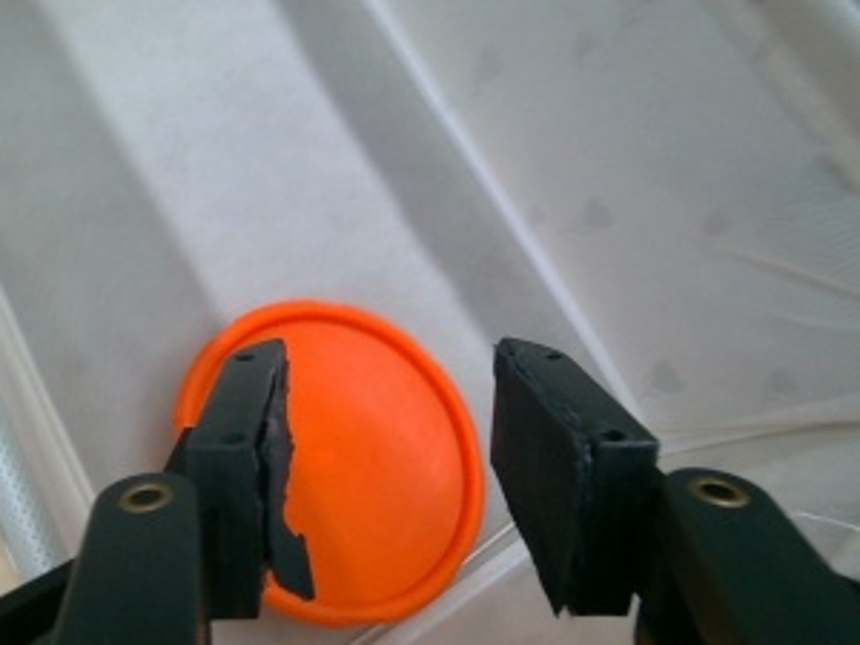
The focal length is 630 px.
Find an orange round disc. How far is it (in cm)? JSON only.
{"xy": [365, 460], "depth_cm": 28.4}
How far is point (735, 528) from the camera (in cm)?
6.2
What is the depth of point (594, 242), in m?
0.323
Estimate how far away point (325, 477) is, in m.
0.278
